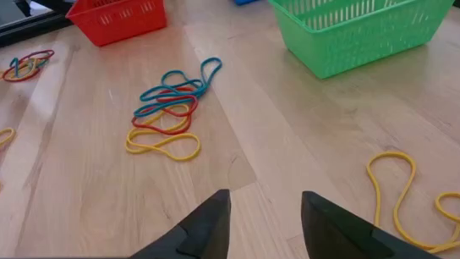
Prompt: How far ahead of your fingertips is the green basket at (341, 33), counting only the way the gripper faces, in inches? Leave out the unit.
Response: 6.0

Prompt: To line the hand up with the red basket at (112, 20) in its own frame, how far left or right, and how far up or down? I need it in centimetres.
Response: left by 21.4, then up by 10.1

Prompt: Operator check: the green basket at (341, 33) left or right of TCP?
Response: right

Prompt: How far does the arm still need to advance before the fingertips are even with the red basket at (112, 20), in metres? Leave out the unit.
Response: 0.372

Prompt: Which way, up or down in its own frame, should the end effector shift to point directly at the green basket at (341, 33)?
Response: up

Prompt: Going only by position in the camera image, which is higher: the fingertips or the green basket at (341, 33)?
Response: the green basket at (341, 33)

